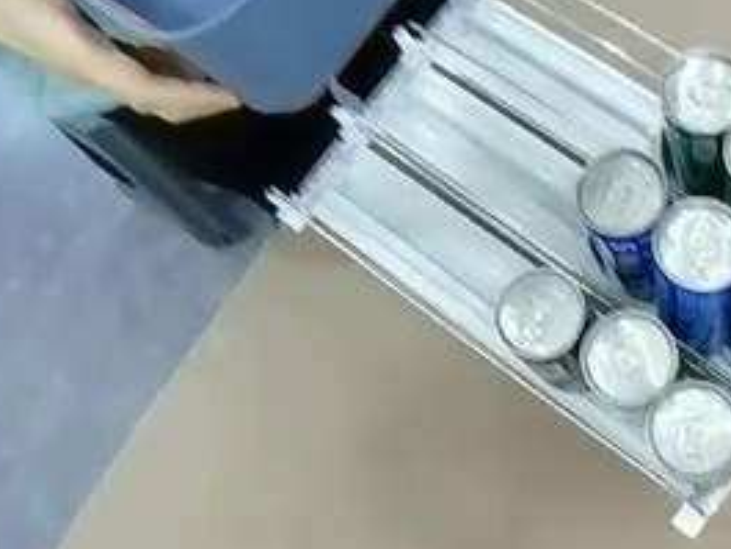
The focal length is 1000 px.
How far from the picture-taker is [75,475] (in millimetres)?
1822

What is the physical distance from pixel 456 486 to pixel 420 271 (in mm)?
153

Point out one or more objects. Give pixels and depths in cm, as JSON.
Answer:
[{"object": "dispenser", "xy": [434, 136], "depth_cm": 72.6}]

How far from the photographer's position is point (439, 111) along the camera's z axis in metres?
0.730

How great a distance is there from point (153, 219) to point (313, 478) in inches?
51.17

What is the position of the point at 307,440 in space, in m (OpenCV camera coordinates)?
(-0.043, 0.118, 0.705)

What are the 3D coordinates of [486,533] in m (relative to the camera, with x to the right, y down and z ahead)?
(0.079, 0.173, 0.642)

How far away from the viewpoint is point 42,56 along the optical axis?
19.00 inches

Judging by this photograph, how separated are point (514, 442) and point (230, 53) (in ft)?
1.125

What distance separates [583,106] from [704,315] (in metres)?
0.220

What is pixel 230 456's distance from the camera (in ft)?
2.378

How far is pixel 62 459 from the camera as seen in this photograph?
1.843m

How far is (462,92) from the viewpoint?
728 millimetres

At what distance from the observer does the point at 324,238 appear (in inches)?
29.18

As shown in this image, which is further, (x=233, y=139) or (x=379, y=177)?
(x=233, y=139)

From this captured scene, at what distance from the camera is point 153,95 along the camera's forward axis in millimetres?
480

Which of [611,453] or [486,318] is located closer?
[611,453]

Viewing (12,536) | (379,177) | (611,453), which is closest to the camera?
(611,453)
